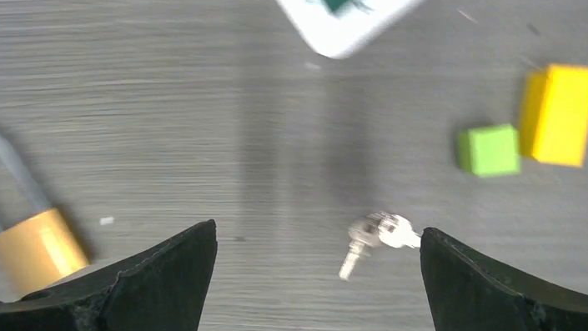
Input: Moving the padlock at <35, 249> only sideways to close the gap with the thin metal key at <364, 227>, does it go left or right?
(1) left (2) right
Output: (2)
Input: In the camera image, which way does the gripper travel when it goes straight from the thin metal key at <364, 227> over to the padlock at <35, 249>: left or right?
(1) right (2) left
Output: (2)
